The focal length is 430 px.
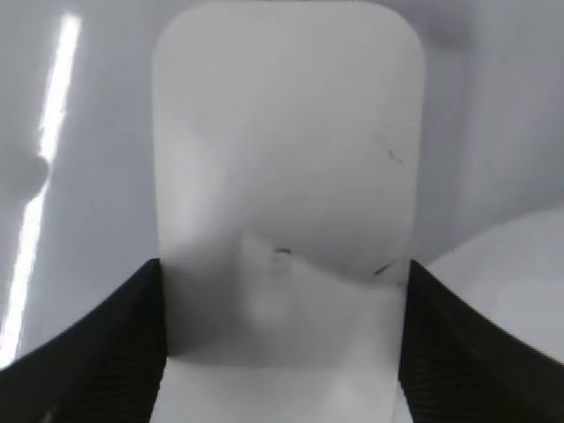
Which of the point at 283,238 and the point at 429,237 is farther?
the point at 429,237

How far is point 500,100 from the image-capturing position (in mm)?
114

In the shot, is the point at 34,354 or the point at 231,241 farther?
the point at 231,241

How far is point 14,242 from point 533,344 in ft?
0.574

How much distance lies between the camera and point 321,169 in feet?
0.310

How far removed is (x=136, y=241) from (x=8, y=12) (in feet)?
0.255

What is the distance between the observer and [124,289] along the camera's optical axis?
3.87 inches

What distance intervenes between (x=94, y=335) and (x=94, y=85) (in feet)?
0.263

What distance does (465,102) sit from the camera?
115 mm

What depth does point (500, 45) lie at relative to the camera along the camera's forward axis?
0.361ft

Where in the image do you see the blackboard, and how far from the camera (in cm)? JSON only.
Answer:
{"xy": [80, 123], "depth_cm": 13.5}

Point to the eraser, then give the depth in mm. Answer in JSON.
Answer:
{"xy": [286, 159], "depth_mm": 94}

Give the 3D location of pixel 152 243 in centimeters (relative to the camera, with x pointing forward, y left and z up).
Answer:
(14.5, 4.4, -1.6)

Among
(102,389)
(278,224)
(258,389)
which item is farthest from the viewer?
(258,389)

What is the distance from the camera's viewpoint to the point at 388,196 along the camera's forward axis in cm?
9.5

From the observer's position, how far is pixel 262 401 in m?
0.120

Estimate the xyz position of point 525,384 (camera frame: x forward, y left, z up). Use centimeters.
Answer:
(6.4, -3.5, -2.8)

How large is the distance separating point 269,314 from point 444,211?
0.193 ft

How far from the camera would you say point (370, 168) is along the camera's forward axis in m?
0.094
